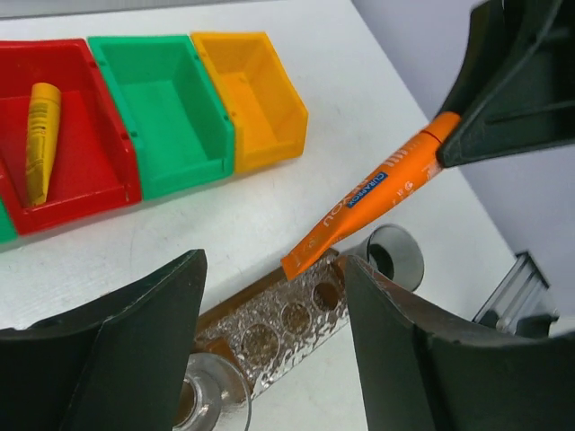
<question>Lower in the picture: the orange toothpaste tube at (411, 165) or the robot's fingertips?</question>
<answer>The robot's fingertips</answer>
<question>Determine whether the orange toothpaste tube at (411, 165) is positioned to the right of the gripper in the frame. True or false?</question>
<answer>True</answer>
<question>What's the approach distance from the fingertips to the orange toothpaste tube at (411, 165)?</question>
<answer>0.082 metres</answer>
